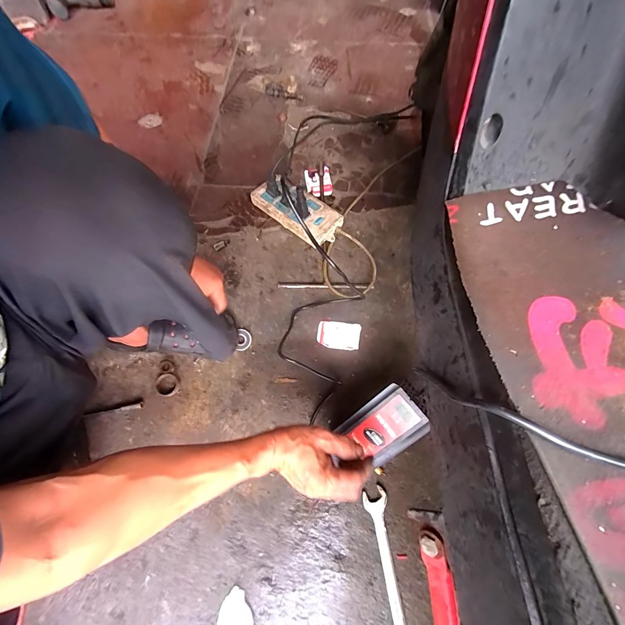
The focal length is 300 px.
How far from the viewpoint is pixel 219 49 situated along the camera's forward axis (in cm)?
91.4

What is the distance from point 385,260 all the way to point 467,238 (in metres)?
0.389

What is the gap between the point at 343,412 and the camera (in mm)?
547

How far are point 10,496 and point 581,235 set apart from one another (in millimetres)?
466

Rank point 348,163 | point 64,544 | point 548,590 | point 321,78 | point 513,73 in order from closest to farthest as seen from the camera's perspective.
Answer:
point 548,590
point 513,73
point 64,544
point 348,163
point 321,78

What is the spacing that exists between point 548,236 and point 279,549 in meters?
0.559

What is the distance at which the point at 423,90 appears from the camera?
513 mm

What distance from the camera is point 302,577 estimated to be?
46.4cm

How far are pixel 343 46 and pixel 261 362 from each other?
1063 millimetres

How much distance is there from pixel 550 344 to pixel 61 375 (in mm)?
471

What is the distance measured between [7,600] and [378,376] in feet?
1.637

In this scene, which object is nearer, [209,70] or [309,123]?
[309,123]

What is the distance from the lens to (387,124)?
2.439 feet

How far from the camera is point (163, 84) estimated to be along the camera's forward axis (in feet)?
2.728

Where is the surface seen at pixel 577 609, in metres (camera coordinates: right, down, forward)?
(0.135, 0.151, 0.150)

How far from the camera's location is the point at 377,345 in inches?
23.16

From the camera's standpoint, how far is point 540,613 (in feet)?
0.534

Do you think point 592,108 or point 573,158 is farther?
point 573,158

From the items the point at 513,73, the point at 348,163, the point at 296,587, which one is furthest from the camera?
the point at 348,163

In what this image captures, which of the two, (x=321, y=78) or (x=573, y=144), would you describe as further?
(x=321, y=78)

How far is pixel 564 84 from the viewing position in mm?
192

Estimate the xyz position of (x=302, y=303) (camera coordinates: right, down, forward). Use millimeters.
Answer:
(-20, -19, 594)

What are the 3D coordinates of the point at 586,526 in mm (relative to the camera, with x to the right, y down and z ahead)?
(150, 118, 162)
